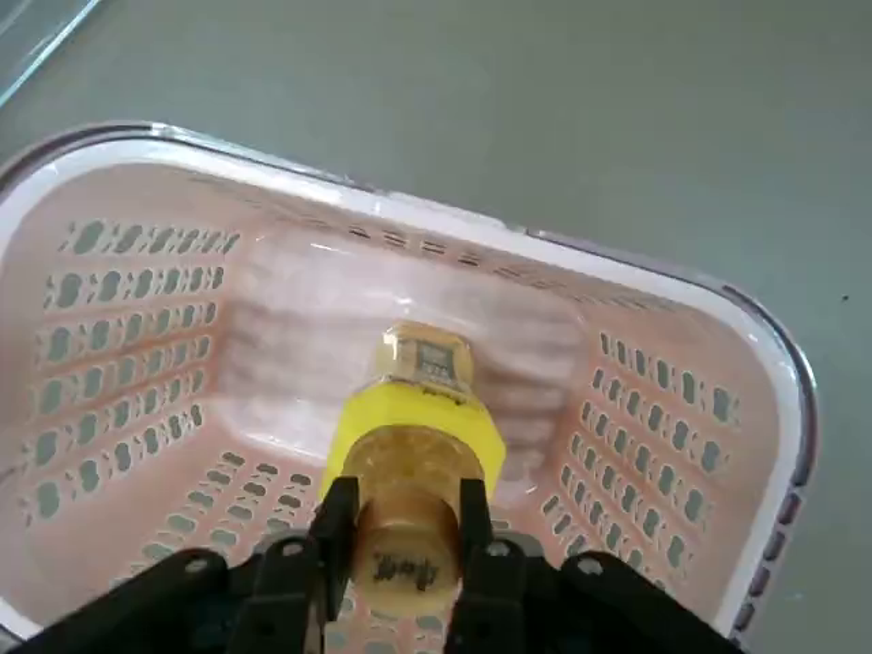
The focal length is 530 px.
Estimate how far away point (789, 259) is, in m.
0.348
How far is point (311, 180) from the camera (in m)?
0.171
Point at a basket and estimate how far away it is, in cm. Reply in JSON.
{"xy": [200, 289], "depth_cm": 30.1}
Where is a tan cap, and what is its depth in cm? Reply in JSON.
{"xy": [406, 548], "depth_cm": 13.4}
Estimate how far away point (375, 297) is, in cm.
34.0
